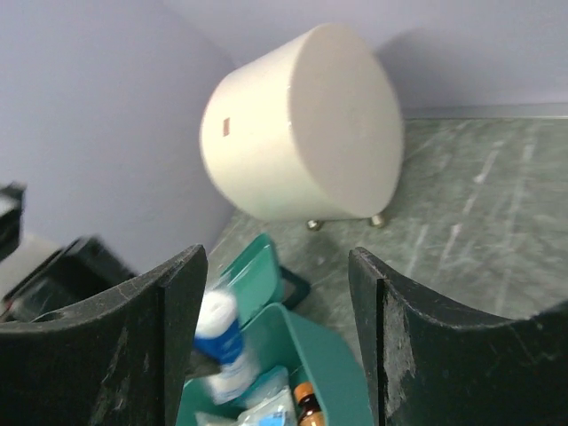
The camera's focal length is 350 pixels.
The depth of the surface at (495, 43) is 39.1 centimeters.
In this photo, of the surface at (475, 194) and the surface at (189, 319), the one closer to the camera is the surface at (189, 319).
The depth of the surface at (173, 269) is 11.4 centimeters.
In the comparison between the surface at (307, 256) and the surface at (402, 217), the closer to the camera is the surface at (402, 217).
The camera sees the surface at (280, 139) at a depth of 36.5 centimeters.
